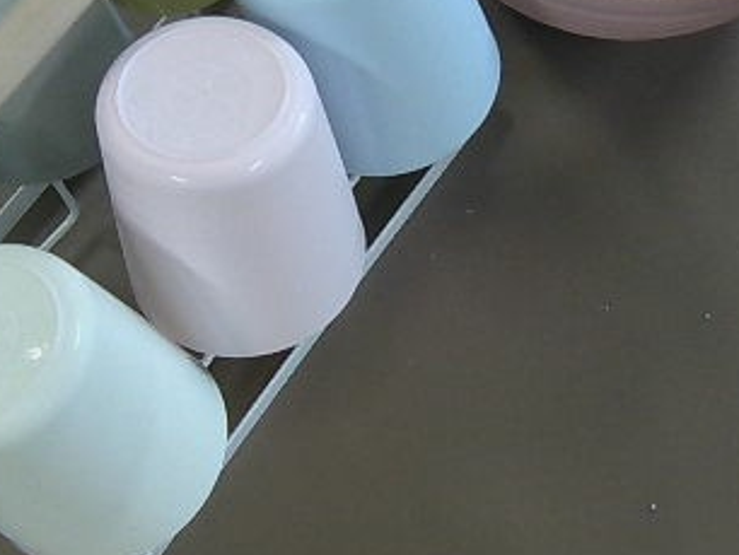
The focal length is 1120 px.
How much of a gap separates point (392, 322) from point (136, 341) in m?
0.151

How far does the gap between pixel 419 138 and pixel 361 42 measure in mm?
46

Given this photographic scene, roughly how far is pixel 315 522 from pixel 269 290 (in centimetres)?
12.9

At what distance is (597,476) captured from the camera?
41.5cm

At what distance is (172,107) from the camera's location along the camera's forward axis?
0.979 ft

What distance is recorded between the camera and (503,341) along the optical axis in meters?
0.433

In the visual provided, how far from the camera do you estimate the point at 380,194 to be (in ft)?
1.489

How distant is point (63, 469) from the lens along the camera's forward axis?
0.953 feet

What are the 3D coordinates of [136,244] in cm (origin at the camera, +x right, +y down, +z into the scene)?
(-6.5, -0.9, 32.1)

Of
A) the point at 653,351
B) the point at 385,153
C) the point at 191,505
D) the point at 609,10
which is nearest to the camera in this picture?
the point at 191,505

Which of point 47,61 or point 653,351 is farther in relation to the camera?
point 653,351

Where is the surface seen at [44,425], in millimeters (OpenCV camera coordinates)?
(-78, 36, 278)

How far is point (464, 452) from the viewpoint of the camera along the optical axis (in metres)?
0.422

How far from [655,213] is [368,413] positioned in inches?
5.48

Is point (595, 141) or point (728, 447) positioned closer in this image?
point (728, 447)

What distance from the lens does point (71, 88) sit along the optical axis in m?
0.355

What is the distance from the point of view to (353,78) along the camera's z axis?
328 millimetres

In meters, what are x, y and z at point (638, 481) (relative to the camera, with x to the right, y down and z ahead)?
(0.101, 0.077, 0.413)

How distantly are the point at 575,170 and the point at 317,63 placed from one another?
162 mm

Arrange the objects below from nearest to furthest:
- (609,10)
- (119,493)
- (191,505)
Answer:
(119,493) → (191,505) → (609,10)

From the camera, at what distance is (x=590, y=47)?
0.466 m

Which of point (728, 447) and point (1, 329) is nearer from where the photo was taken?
point (1, 329)

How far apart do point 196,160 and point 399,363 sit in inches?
6.52
